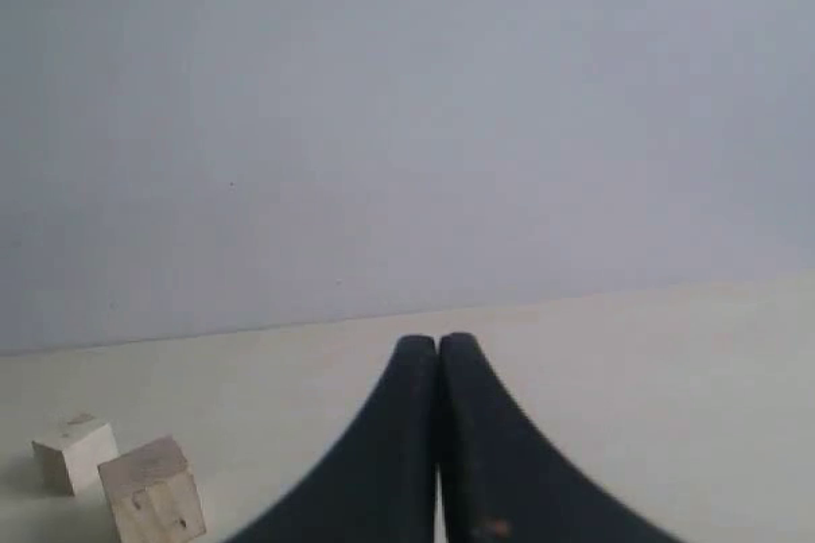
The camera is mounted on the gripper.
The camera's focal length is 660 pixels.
Q1. Is the tiny wooden cube at (151, 491) right of the gripper or left of it?
A1. left

Q2. Along the gripper's pointing direction, how far is the fingertip plane from the tiny wooden cube at (151, 491)?
A2. 226 mm ahead.

